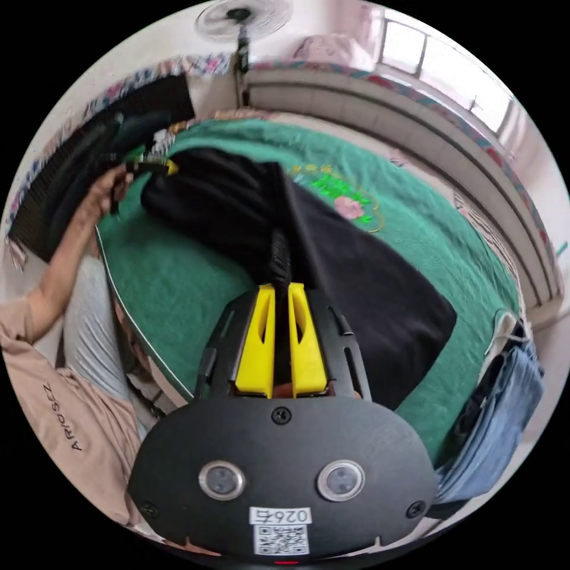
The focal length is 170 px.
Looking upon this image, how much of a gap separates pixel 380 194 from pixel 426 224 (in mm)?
149

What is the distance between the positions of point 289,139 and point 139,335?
0.721 m

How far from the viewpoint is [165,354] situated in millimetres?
227

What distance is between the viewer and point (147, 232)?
0.999ft

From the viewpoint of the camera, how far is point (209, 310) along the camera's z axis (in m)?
0.249

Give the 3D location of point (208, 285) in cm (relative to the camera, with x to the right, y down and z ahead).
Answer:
(-13.2, -0.5, 26.2)

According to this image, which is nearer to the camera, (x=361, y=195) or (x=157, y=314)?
(x=157, y=314)

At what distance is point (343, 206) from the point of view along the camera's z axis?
337mm

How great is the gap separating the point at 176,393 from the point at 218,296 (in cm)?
19.2

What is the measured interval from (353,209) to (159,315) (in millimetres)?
450

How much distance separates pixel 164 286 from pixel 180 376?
163 millimetres

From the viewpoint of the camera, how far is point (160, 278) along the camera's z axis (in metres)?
0.271

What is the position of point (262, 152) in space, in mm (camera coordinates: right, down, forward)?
(-82, -443, 438)

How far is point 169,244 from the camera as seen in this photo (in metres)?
0.293

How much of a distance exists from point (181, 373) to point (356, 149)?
2.558 ft

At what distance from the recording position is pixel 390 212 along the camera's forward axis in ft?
1.105

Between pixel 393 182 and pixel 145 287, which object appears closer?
pixel 145 287

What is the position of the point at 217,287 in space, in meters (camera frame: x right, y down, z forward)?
(-0.114, -0.003, 0.260)

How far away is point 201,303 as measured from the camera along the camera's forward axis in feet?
0.834

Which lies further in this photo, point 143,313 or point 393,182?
point 393,182

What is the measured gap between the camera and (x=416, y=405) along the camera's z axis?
0.193 meters

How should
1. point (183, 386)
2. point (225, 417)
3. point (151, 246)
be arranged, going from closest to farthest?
point (225, 417) → point (183, 386) → point (151, 246)

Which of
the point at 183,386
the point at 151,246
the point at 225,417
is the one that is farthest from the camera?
the point at 151,246
